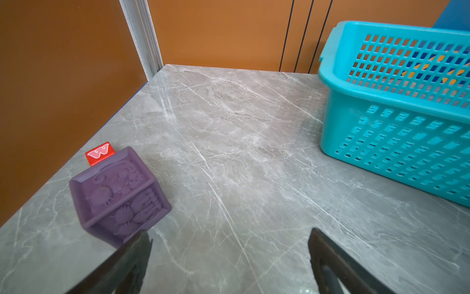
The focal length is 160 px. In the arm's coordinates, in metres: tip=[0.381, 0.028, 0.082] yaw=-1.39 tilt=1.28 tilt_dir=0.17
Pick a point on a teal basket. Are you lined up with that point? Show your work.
Teal basket: at (396, 142)
Where the gripper would land, going straight down: (229, 267)
Error right in the image ≈ 0.161 m
Error up in the image ≈ 0.080 m
Image right, in the arm's axes = (cos(yaw), sin(yaw)) = (cos(-1.39), sin(-1.39)) = (0.180, -0.984)
Image up, in the arm's axes = (-sin(yaw), cos(yaw)) = (0.984, 0.180)
Move = error right × image right + error up × image up = 0.161 × (0.180, -0.984) + 0.080 × (0.984, 0.180) = (0.108, -0.144) m
New position = tip + move = (0.381, 0.028) + (0.108, -0.144) = (0.489, -0.116) m
Length of the move = √(0.108² + (-0.144)²) = 0.180 m
Lined up (within 0.02 m)? 0.180 ≥ 0.02, so no
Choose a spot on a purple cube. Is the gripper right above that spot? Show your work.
Purple cube: at (119, 196)
Where the gripper would land, going straight down: (229, 267)
Error right in the image ≈ -0.089 m
Error up in the image ≈ 0.036 m
Image right, in the arm's axes = (cos(yaw), sin(yaw)) = (cos(-1.39), sin(-1.39)) = (0.180, -0.984)
Image up, in the arm's axes = (-sin(yaw), cos(yaw)) = (0.984, 0.180)
Move = error right × image right + error up × image up = -0.089 × (0.180, -0.984) + 0.036 × (0.984, 0.180) = (0.019, 0.094) m
New position = tip + move = (0.381, 0.028) + (0.019, 0.094) = (0.400, 0.122) m
Length of the move = √(0.019² + 0.094²) = 0.096 m
Lined up (within 0.02 m)? 0.096 ≥ 0.02, so no
